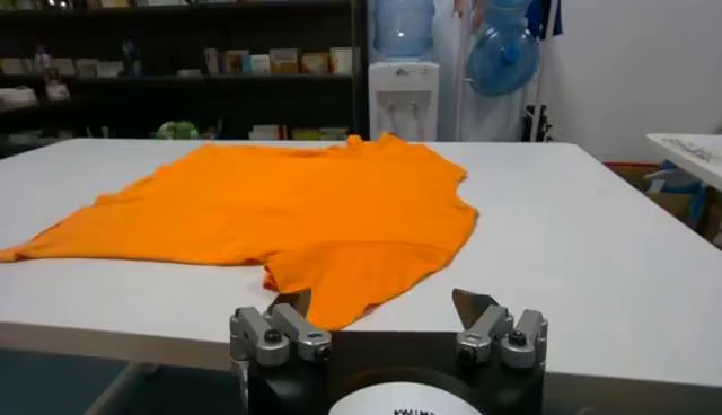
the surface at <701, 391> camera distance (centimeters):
24.2
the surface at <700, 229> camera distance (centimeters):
163.6
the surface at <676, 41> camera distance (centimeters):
168.2
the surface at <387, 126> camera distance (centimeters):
166.1
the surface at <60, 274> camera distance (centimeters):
38.4
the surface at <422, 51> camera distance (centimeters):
160.0
